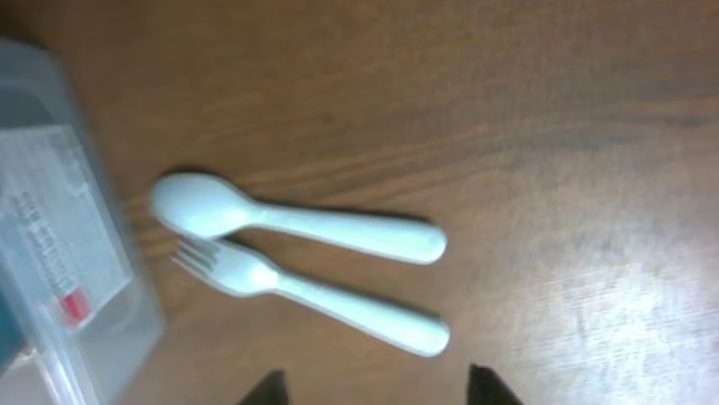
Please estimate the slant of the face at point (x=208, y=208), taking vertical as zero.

85 degrees

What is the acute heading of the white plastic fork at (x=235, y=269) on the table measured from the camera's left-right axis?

20 degrees

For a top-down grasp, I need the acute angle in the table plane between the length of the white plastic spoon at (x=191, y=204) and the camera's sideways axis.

12 degrees

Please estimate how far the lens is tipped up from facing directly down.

13 degrees

